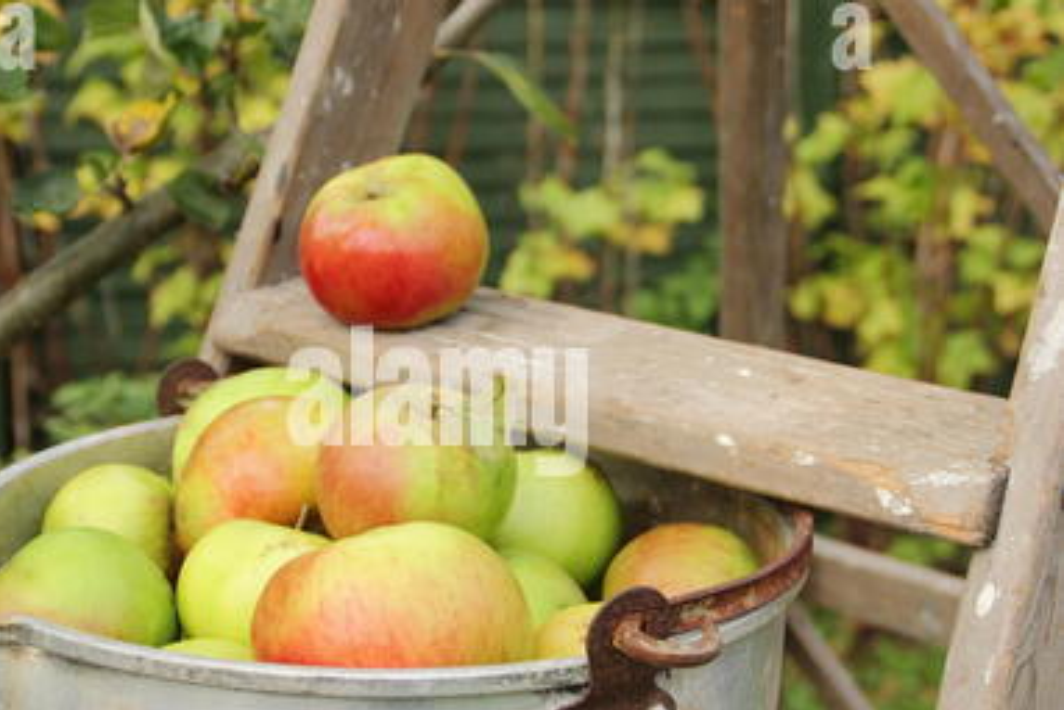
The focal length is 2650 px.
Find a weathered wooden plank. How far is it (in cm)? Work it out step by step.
Pixel: (708, 407)
Edges: (229, 296), (1004, 474)
Size in pixels = √((1004 − 229)² + (474 − 296)²) = 795 px
Physical size ≈ 31.5 cm
Distance = focal length × physical size / size in pixels = 2650 × 31.5 / 795 = 105.0 cm
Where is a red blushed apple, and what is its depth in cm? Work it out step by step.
Pixel: (394, 602)
Edges: (254, 611), (522, 597)
Size in pixels = √((522 − 254)² + (611 − 597)²) = 268 px
Physical size ≈ 9.6 cm
Distance = focal length × physical size / size in pixels = 2650 × 9.6 / 268 = 94.9 cm
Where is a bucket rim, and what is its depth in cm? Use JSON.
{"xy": [232, 669], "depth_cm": 90.0}
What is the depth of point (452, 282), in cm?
117.0
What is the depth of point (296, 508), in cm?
109.3
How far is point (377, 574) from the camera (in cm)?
95.2
